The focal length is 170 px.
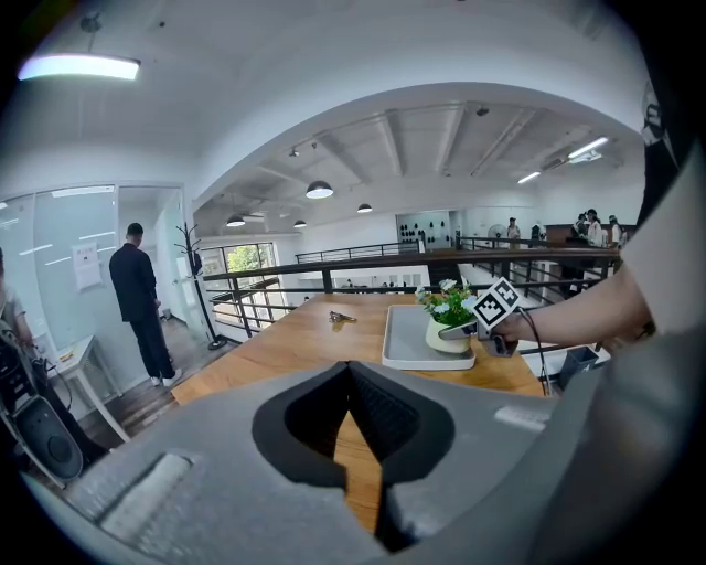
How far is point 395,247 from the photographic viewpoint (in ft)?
24.441

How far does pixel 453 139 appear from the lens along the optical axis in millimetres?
3096

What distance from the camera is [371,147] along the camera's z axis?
12.675 feet

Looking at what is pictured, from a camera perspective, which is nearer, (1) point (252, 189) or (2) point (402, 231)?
(1) point (252, 189)

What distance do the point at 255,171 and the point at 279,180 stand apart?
99.9 cm

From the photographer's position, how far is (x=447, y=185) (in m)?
5.674

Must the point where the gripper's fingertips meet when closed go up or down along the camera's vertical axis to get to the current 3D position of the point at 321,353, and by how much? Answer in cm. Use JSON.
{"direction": "down", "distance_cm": 20.6}

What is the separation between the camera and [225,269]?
5685mm

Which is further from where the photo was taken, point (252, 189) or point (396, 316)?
point (252, 189)

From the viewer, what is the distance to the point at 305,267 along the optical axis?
1.437 m

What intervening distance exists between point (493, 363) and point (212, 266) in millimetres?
7425

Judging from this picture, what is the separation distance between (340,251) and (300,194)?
3.141 meters

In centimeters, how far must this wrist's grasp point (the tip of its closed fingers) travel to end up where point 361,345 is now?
49.9

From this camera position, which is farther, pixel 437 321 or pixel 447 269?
pixel 447 269

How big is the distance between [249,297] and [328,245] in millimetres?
4351

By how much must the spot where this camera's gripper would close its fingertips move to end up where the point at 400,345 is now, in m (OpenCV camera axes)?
(0.156, 0.165, 0.405)

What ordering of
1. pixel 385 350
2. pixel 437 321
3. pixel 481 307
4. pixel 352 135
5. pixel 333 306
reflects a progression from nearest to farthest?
pixel 481 307 → pixel 437 321 → pixel 385 350 → pixel 333 306 → pixel 352 135

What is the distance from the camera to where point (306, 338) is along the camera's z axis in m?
0.657

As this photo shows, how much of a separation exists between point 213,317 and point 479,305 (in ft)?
10.089

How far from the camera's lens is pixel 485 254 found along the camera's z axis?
91.0 cm

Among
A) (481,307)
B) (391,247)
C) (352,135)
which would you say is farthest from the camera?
(391,247)

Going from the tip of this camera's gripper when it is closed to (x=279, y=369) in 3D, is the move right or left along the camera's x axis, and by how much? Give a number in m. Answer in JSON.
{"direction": "left", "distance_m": 0.239}

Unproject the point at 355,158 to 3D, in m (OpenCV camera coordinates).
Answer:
(0.142, -3.695, 4.410)

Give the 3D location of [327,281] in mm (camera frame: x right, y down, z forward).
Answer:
(-199, 18, 1370)

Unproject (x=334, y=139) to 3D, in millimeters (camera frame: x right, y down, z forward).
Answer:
(-393, -3393, 3319)

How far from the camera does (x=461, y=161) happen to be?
4360 mm

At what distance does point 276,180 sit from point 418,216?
6155 mm
